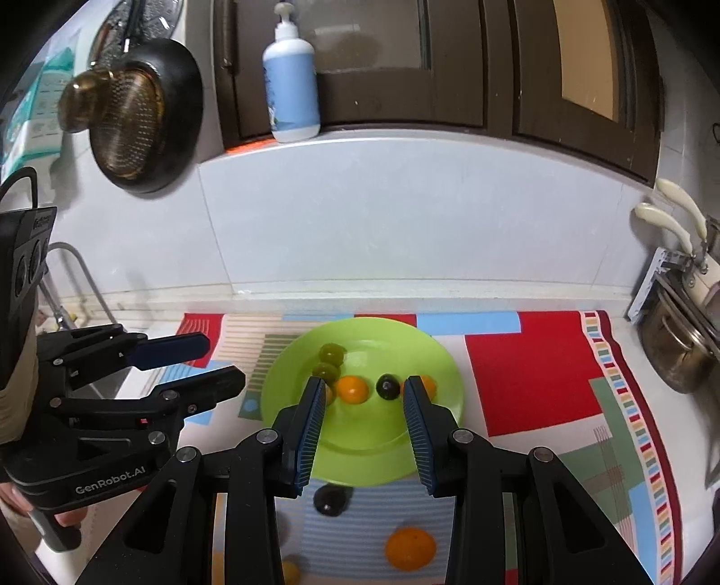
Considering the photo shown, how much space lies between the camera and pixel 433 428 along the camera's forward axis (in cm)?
8.5

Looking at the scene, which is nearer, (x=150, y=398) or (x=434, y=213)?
(x=150, y=398)

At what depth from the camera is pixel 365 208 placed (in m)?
0.31

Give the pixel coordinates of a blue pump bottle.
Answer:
[293,90]

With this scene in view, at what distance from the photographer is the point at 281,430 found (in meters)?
0.09

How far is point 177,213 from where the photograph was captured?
311 millimetres

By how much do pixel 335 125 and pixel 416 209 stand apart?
0.16m

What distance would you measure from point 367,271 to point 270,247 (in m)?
0.13

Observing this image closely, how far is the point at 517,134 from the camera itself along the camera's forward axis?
28.5 centimetres

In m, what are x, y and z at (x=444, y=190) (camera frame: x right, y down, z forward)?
(0.093, -0.138, 0.290)

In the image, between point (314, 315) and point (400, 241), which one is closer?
point (400, 241)

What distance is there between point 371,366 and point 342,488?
0.502 feet

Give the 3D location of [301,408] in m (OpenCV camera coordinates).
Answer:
(-0.023, 0.036, 0.094)

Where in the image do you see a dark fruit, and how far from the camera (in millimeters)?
[331, 497], 194 millimeters

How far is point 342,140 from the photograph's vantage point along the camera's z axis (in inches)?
10.24

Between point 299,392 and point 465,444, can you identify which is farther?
point 299,392

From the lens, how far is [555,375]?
296 mm

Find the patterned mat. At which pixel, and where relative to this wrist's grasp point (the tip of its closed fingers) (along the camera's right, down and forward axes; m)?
(531, 360), offset (0.223, 0.032, 0.189)

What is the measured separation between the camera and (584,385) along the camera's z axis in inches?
10.85

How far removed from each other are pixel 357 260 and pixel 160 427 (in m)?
0.31
